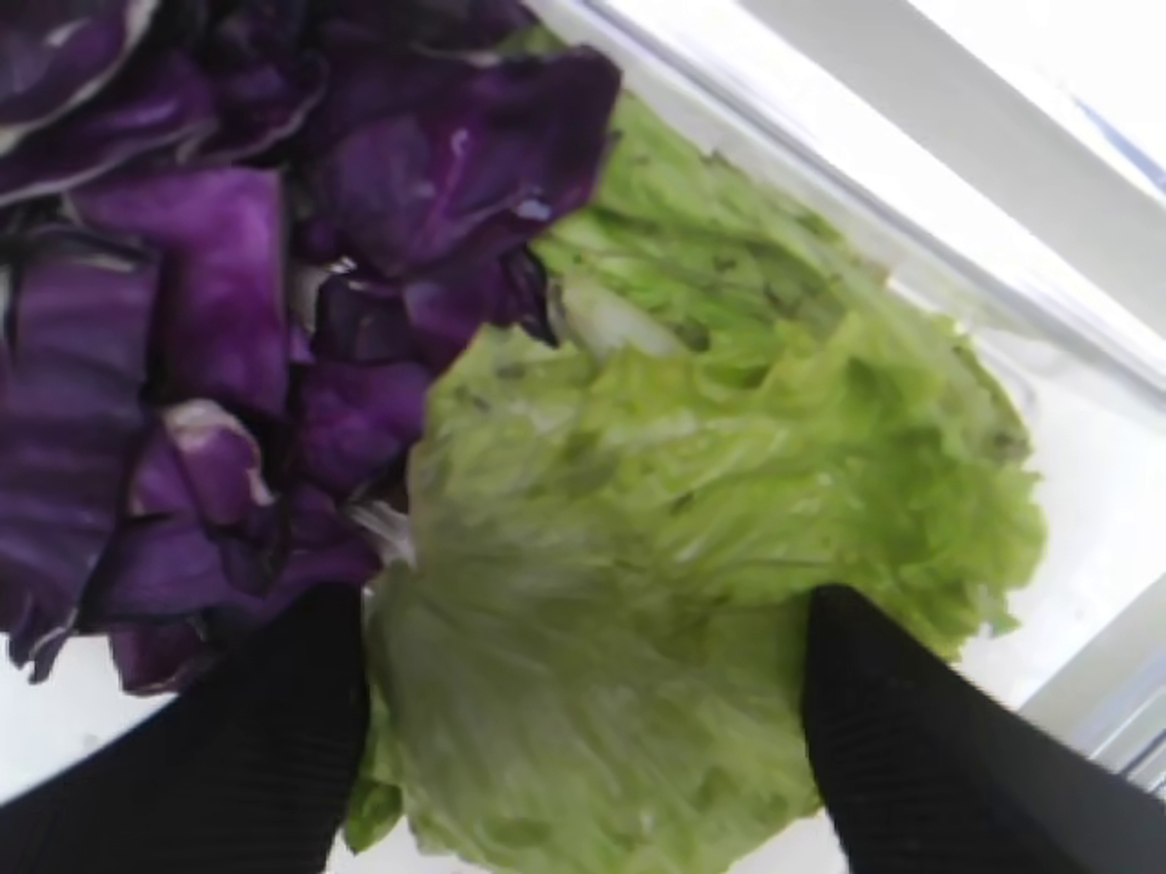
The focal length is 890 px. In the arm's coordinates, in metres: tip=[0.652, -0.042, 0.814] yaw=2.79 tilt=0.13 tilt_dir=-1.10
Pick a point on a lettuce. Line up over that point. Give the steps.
Lettuce: pixel (729, 530)
Spot straight below the gripper: (586, 655)
Gap right in the picture ≈ 0.017 m
Gap up in the picture ≈ 0.019 m
Picture right, in the arm's axes = (cos(yaw), sin(yaw)) = (cos(2.79), sin(2.79)) = (-0.939, 0.344)
Picture up, in the arm's axes = (-sin(yaw), cos(yaw)) = (-0.344, -0.939)
Move = gap right × picture right + gap up × picture up = 0.017 × (-0.939, 0.344) + 0.019 × (-0.344, -0.939) = (-0.022, -0.012) m
Goal = tip + move = (0.652, -0.042) + (-0.022, -0.012) = (0.630, -0.054) m
Length of the move = √((-0.022)² + (-0.012)²) = 0.025 m
Lined up already (within 0.02 m)? 0.025 ≥ 0.02, so no
